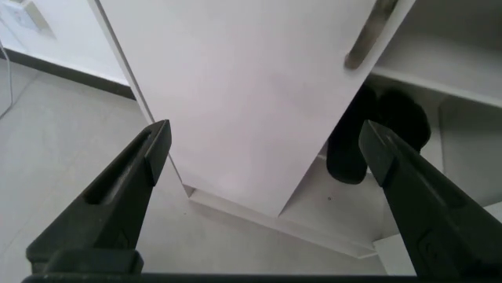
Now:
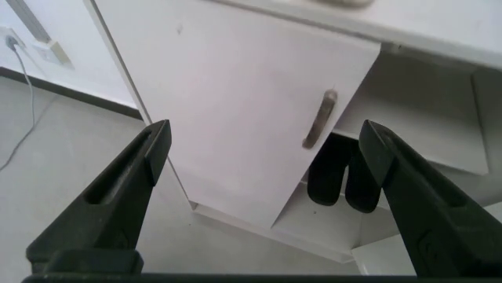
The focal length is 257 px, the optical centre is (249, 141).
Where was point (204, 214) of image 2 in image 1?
[201, 202]
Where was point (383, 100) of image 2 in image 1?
[436, 36]
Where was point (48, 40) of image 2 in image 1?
[22, 0]
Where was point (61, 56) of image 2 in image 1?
[38, 20]
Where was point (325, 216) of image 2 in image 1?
[341, 203]
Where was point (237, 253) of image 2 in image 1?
[238, 247]
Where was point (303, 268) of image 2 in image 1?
[315, 264]
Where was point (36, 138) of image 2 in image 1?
[14, 118]
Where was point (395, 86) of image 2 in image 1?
[449, 22]
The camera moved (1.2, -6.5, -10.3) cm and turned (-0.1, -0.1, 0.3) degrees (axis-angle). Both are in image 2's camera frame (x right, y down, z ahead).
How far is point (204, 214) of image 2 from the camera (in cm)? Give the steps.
Match in image 1: (201, 202)
Lens distortion: small
With the camera's turn undone = (201, 202) rotated by (0.1, 0.1, -0.3) degrees = (202, 202)
Disparity in y = 202 - 214 = -12 px
Pixels from centre = 202 - 141 = 61 px
Depth = (focal length * move down - pixels from centre * move ahead) / disparity = (257 * (-6.5) - 61 * (-10.3)) / (-12) = (-1670.5 - (-628.3)) / (-12) = -1042.2 / (-12) = 86.9 cm
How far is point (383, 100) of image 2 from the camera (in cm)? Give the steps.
Match in image 1: (436, 36)
Lens distortion: small
With the camera's turn undone = (436, 36) rotated by (0.1, 0.1, -0.3) degrees = (436, 34)
Disparity in y = 34 - 100 = -66 px
Pixels from centre = 34 - 141 = -107 px
Depth = (focal length * move down - pixels from centre * move ahead) / disparity = (257 * (-6.5) - (-107) * (-10.3)) / (-66) = (-1670.5 - 1102.1) / (-66) = -2772.6 / (-66) = 42.0 cm
